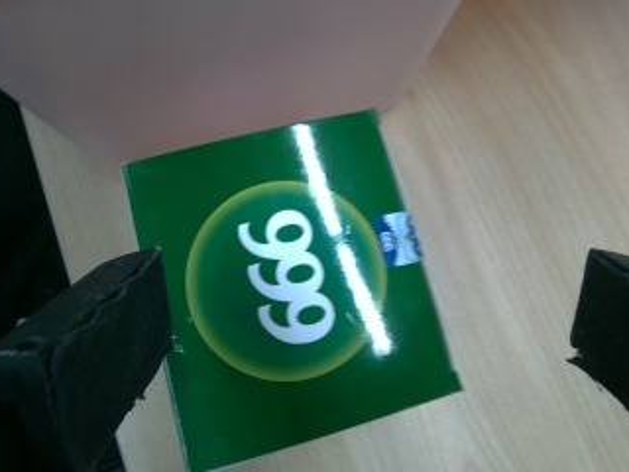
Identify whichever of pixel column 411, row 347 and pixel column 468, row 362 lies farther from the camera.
pixel column 468, row 362
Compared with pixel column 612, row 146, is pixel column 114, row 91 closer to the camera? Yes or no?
yes
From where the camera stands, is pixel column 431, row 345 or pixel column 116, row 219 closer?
pixel column 431, row 345
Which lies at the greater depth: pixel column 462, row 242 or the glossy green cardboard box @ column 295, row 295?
pixel column 462, row 242
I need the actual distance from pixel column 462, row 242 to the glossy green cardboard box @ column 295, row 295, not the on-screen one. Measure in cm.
11.4 cm
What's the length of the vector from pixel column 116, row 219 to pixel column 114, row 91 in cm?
8.1 cm
